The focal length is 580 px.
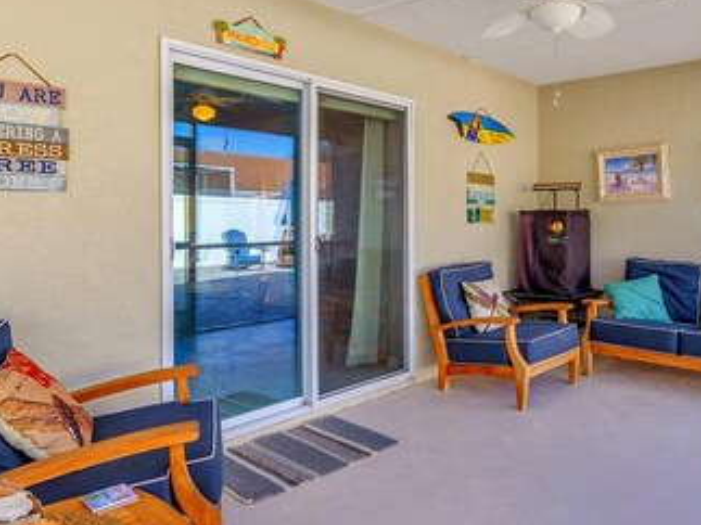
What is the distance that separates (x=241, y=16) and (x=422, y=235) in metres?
2.00

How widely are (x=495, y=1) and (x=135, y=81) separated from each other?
2.10 m

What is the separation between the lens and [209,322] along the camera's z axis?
11.4ft

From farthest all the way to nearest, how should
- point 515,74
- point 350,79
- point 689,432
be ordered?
point 515,74 > point 350,79 > point 689,432

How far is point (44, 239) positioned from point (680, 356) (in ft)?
12.6

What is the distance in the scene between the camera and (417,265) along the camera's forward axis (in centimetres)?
444

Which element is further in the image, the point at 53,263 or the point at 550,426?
the point at 550,426

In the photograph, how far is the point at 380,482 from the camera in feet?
9.42

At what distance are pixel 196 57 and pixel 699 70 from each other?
12.9 feet

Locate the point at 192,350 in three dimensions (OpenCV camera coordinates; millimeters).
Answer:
(-827, 469, 3409)

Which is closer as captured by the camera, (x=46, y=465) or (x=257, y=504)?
(x=46, y=465)

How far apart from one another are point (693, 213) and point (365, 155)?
282cm

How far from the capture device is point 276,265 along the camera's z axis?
12.2 feet

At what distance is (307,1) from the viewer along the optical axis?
3.64m

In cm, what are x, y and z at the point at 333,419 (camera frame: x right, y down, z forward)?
(-7, 98, 379)

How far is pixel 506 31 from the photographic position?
295cm

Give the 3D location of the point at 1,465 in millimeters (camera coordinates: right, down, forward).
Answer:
(-984, 580, 1927)

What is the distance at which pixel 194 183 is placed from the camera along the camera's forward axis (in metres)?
3.31

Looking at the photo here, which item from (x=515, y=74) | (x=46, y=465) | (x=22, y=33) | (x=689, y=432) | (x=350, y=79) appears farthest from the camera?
(x=515, y=74)

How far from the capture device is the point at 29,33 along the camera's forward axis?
106 inches

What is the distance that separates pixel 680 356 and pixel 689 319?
0.64m

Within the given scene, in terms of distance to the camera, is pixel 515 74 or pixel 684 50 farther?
pixel 515 74

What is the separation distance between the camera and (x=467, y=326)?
13.5ft
